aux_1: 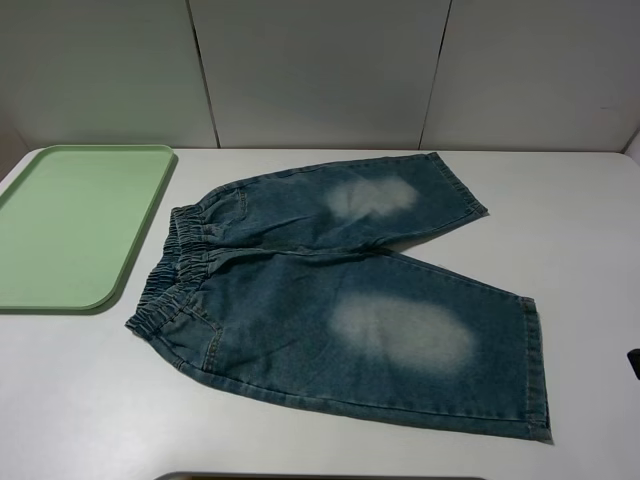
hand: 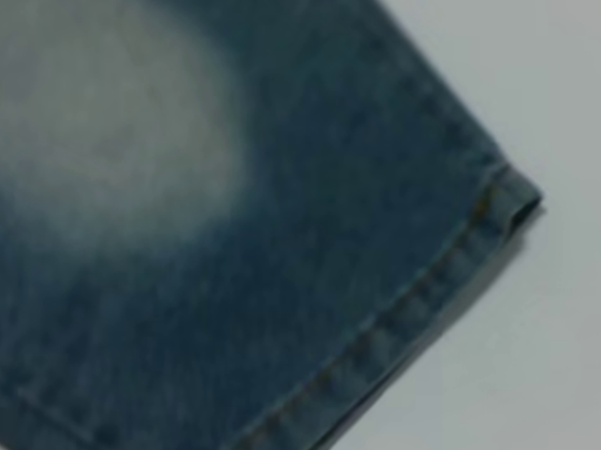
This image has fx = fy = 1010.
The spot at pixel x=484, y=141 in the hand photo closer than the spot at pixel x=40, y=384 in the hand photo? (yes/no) No
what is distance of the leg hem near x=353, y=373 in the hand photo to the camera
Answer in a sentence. The distance between the lens and the leg hem near x=353, y=373 in the hand photo is 34 centimeters.
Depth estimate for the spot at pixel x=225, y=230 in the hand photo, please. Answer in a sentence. The depth of the spot at pixel x=225, y=230 in the hand photo is 36 centimeters.
